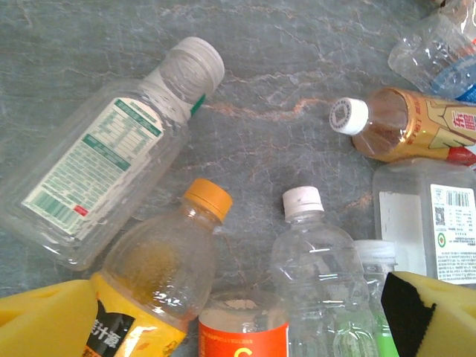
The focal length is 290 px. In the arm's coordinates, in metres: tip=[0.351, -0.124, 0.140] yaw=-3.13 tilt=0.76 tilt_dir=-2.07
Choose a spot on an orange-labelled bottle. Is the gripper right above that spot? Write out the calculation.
Orange-labelled bottle: pixel (242, 335)
Spot straight below the gripper: (180, 266)
Offset right in the image ≈ 0.033 m
Offset up in the image ≈ -0.037 m
Image right, in the arm's axes = (cos(yaw), sin(yaw)) = (cos(-3.13), sin(-3.13)) = (-1.000, -0.012)
Image up, in the arm's axes = (-sin(yaw), cos(yaw)) = (0.012, -1.000)
Move = offset right × image right + offset up × image up = 0.033 × (-1.000, -0.012) + (-0.037) × (0.012, -1.000) = (-0.033, 0.037) m
New position = tip + move = (0.351, -0.124) + (-0.033, 0.037) = (0.318, -0.087) m
Length of the move = √((-0.033)² + 0.037²) = 0.050 m
Lined up (within 0.02 m)? 0.050 ≥ 0.02, so no
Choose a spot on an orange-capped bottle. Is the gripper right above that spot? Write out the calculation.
Orange-capped bottle: pixel (160, 275)
Spot straight below the gripper: (180, 266)
Offset right in the image ≈ -0.012 m
Offset up in the image ≈ -0.004 m
Image right, in the arm's axes = (cos(yaw), sin(yaw)) = (cos(-3.13), sin(-3.13)) = (-1.000, -0.012)
Image up, in the arm's axes = (-sin(yaw), cos(yaw)) = (0.012, -1.000)
Move = offset right × image right + offset up × image up = -0.012 × (-1.000, -0.012) + (-0.004) × (0.012, -1.000) = (0.012, 0.004) m
New position = tip + move = (0.351, -0.124) + (0.012, 0.004) = (0.363, -0.120) m
Length of the move = √(0.012² + 0.004²) = 0.013 m
Lined up (within 0.02 m)? 0.013 < 0.02, so yes
